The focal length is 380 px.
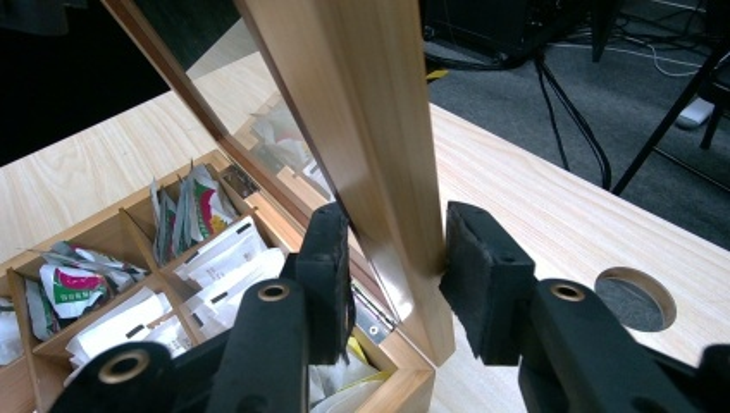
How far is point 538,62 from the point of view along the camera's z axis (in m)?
1.596

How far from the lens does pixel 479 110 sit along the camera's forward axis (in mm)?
1436

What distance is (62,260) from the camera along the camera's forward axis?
234mm

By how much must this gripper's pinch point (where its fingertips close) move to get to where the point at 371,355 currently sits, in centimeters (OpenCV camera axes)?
(-0.5, 7.3, 8.6)

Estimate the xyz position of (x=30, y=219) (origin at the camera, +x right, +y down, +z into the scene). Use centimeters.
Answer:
(-33.0, 1.3, 36.7)

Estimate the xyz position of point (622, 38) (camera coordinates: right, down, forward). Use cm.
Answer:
(117.4, -76.2, 168.8)

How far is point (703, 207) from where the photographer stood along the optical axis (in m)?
1.062

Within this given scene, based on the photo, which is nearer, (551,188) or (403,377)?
(403,377)

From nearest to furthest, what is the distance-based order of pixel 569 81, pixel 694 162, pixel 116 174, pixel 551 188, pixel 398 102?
1. pixel 398 102
2. pixel 551 188
3. pixel 116 174
4. pixel 694 162
5. pixel 569 81

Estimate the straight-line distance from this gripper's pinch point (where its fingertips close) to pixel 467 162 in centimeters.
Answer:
27.6

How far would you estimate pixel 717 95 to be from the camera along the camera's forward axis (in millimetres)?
798

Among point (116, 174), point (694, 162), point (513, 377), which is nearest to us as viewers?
point (513, 377)

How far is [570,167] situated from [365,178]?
4.366ft

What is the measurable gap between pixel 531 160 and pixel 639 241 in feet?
0.375

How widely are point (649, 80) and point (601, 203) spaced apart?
1564 millimetres

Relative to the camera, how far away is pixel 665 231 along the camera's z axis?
0.298 metres

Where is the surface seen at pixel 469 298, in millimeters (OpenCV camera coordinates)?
(23, 20, 82)

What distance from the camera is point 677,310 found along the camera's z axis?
0.255m

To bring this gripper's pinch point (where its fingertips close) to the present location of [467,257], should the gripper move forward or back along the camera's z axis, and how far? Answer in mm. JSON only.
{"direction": "back", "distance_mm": 30}

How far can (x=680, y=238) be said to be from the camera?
0.961 feet

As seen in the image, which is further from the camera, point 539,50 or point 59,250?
point 539,50

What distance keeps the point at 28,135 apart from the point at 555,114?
5.060 feet

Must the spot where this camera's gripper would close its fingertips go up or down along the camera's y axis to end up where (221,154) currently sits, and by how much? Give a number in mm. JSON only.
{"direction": "up", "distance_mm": 47}

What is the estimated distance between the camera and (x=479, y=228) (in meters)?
0.083

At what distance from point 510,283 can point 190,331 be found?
0.179 metres

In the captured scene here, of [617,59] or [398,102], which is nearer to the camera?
[398,102]

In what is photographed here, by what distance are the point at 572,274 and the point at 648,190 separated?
3.607 feet
